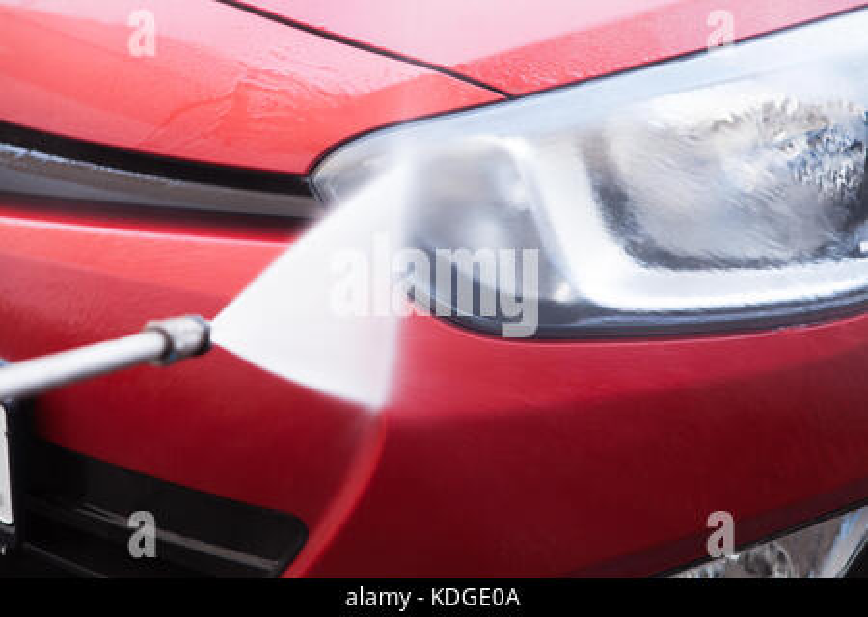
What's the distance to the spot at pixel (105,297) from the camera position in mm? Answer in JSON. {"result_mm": 1010}
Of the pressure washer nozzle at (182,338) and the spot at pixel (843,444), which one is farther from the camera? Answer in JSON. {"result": "spot at pixel (843,444)"}
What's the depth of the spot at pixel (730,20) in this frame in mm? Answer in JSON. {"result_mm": 1018}
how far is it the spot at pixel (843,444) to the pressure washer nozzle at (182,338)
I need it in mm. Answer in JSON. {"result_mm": 557}
